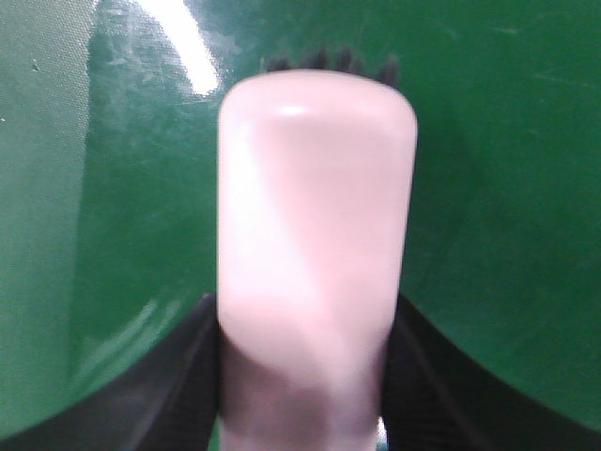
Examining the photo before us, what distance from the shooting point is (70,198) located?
0.739 ft

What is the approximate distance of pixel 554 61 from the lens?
0.195 meters

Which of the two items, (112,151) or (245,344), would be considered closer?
(245,344)

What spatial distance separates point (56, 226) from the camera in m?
0.230

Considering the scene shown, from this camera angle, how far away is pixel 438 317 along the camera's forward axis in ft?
0.757

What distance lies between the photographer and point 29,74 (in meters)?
0.211

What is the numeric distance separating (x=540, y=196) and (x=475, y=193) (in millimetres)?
28

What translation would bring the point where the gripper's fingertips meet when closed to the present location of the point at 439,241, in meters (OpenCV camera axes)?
(0.066, -0.015, 0.100)

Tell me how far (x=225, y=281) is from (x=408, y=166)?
0.160ft

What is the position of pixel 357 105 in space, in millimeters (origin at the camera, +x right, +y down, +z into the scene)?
(12, -21, 94)

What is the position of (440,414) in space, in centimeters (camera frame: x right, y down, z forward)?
(2.4, 3.4, 7.9)

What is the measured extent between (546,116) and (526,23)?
0.039 meters

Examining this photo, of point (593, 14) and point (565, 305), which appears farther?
point (565, 305)

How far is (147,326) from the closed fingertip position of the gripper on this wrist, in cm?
14.9

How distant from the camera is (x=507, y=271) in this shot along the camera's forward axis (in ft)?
0.727

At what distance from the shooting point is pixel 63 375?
0.255m

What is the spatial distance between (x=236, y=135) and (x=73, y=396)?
22.2cm

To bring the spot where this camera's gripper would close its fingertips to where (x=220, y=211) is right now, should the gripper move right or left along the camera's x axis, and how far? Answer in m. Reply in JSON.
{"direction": "left", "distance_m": 0.019}

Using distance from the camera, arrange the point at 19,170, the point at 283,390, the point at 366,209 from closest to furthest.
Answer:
the point at 283,390 → the point at 366,209 → the point at 19,170

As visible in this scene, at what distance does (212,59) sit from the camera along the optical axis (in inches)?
7.96

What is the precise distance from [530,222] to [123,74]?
0.638ft

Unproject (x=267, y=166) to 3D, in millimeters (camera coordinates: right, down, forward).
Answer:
(-7, -9, 96)

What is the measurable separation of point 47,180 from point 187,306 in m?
0.090

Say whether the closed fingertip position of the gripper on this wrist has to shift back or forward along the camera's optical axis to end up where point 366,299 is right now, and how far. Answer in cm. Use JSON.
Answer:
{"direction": "back", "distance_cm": 1.8}

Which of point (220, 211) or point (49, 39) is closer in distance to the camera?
point (220, 211)

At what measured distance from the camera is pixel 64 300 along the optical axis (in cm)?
24.2

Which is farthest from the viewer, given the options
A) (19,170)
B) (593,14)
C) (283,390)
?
(19,170)
